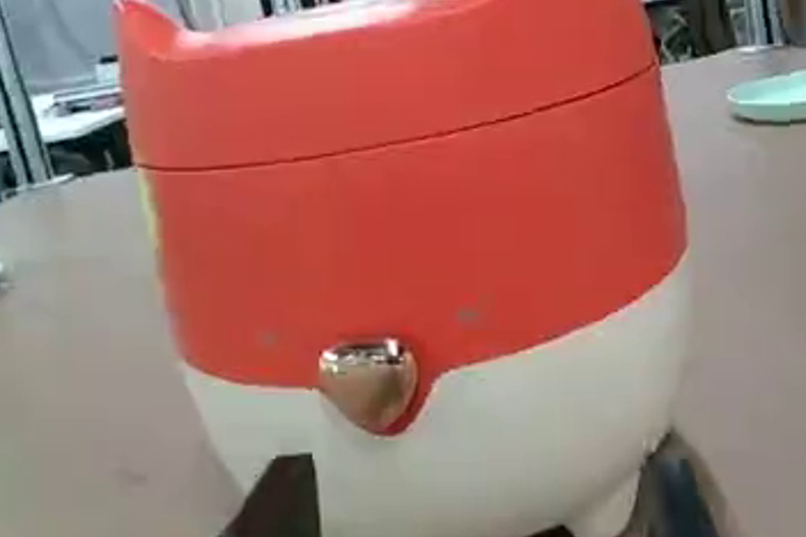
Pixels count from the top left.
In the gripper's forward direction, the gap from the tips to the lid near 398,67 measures 7 cm.
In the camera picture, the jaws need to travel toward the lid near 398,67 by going up.
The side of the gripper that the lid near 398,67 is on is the left.
